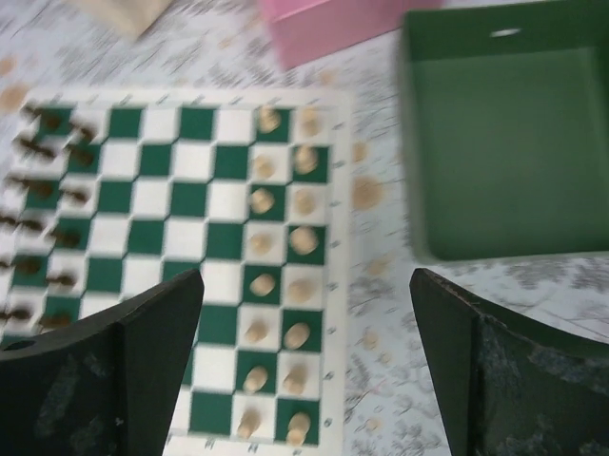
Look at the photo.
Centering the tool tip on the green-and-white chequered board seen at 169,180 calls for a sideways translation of 128 mm to the left.
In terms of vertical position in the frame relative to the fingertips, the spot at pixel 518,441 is further down.
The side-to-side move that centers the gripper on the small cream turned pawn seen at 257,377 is 41 mm to the left.
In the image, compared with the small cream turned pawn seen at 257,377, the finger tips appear higher.
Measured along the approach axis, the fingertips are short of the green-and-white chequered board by 183 mm.
